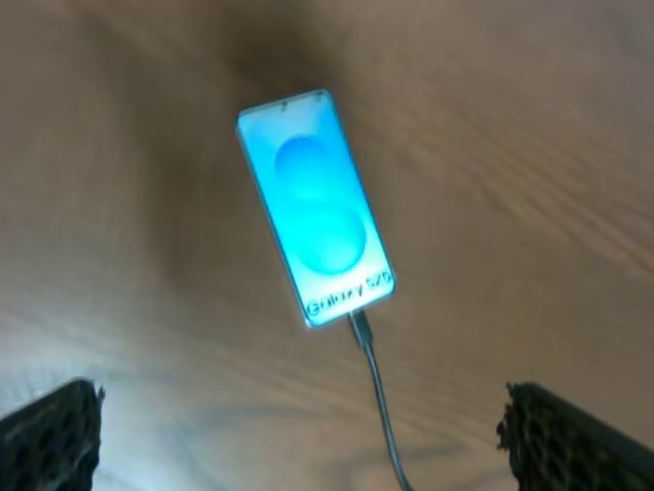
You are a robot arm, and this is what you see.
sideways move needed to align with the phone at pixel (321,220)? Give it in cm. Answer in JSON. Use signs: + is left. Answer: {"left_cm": -1.2}
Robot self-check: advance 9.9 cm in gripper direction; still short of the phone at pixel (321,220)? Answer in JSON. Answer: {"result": true}
